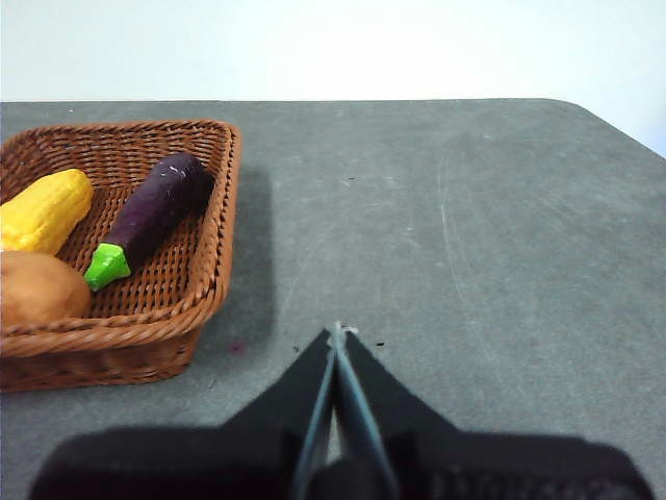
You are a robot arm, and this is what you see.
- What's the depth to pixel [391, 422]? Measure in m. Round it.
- Estimated at 0.08 m.
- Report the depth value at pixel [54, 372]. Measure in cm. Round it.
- Maybe 24 cm.
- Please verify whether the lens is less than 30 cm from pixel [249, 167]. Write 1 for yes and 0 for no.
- 0
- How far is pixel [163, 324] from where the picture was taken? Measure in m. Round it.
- Roughly 0.22 m from the viewpoint.
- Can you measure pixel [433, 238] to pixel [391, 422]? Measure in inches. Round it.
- 13 in
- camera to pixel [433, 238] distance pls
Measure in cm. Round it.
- Its depth is about 39 cm.
